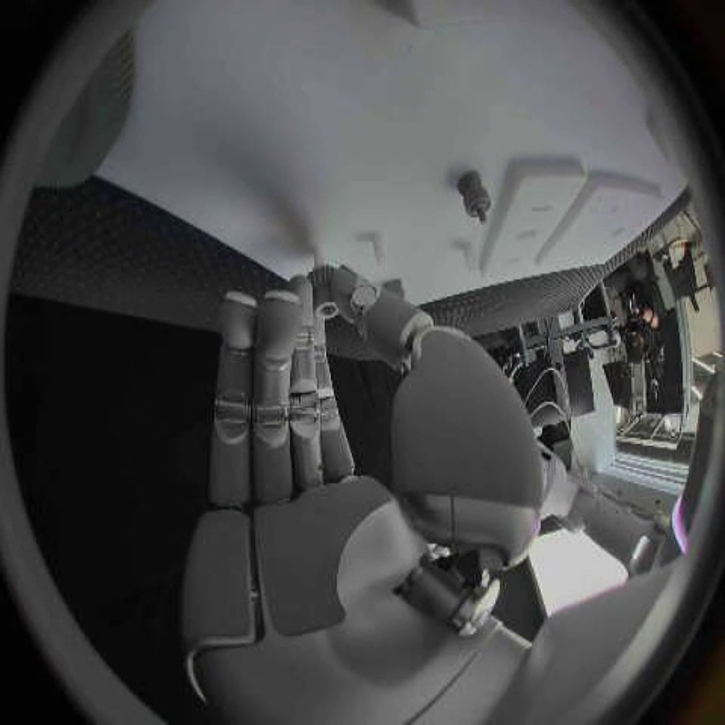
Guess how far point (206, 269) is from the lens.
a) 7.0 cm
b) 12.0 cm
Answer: b
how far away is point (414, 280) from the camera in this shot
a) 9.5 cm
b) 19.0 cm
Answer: b
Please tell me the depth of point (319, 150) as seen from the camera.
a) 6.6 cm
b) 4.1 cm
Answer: a
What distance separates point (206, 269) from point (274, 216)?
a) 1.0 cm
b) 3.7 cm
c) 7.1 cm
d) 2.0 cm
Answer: c
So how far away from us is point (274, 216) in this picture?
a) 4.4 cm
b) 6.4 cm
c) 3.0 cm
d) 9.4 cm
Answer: d
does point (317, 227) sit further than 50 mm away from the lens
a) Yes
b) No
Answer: a
